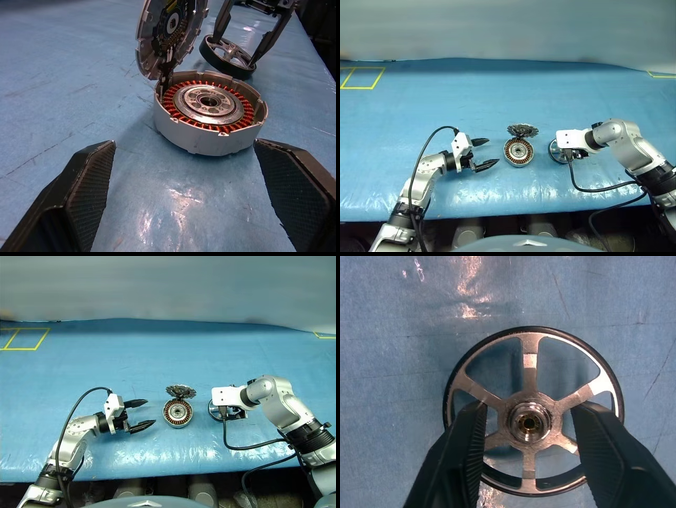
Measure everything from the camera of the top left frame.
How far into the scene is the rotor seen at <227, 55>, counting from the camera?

approx. 272 mm

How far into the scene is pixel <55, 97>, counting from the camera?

approx. 201 mm

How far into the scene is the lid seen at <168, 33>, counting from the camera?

approx. 161 mm

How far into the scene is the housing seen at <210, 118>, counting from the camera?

approx. 156 mm

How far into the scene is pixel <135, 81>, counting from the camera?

approx. 243 mm

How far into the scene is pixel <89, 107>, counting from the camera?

approx. 195 mm

